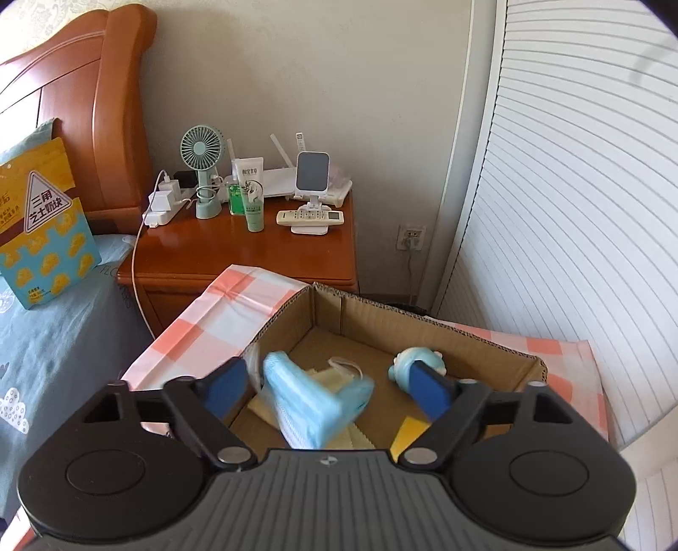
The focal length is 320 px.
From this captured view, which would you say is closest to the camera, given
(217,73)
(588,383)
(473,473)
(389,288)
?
(473,473)

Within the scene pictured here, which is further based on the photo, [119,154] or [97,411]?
[119,154]

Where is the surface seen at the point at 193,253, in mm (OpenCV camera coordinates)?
(-261, -70, 564)

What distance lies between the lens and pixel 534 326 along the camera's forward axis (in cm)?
48.7

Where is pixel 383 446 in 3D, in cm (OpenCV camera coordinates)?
(4.5, 13.4, 24.3)

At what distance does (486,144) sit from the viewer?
65.5 cm

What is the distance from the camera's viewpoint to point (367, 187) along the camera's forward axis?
0.833m

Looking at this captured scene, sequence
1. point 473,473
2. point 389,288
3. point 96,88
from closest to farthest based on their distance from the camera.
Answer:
point 473,473
point 96,88
point 389,288

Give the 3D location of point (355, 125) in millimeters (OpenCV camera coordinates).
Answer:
(64, -413, 717)

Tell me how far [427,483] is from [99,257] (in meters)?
0.744

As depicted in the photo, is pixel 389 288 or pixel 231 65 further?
pixel 389 288

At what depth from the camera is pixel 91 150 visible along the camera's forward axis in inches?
21.01

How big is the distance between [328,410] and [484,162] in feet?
2.429

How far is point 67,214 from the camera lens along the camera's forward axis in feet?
1.471

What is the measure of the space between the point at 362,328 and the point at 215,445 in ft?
0.856

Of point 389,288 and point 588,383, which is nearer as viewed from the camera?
point 588,383

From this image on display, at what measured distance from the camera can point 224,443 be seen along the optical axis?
0.217 feet

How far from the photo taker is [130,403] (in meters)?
0.076

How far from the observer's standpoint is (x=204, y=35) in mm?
540

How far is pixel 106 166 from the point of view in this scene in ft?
1.833

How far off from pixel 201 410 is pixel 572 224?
1.743 ft

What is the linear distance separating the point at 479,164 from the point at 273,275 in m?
0.612

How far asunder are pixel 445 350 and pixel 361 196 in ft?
2.146
